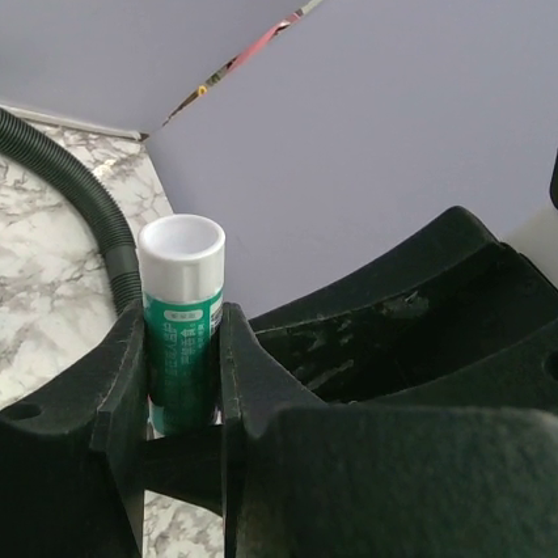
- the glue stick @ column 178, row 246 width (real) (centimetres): 1.7
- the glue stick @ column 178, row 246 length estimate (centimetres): 5.6
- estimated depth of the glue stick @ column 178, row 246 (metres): 0.112
